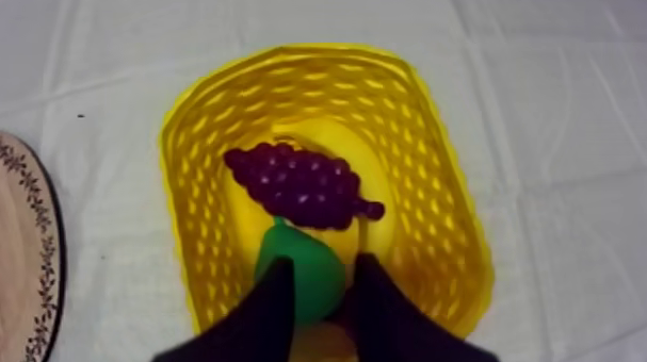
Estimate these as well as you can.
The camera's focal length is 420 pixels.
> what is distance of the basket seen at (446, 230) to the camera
11.0 inches
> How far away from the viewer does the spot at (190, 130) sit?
10.8 inches
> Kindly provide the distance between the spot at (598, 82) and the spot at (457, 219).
11.7 inches
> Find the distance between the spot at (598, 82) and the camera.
15.5 inches
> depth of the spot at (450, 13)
16.2 inches
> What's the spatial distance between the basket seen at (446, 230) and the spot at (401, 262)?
2.0 inches
